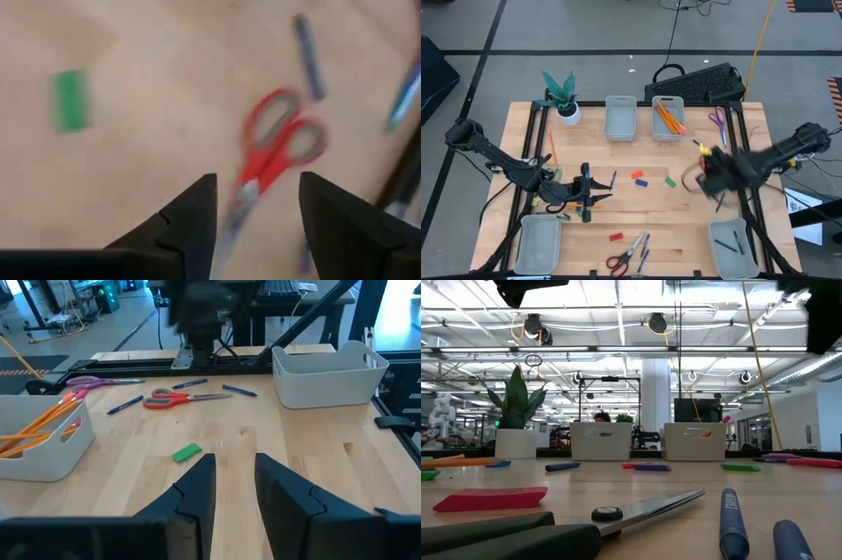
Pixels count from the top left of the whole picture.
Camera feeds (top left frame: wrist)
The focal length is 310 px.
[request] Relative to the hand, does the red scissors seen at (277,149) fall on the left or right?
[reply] right
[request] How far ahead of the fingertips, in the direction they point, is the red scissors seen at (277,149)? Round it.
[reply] 0.17 m
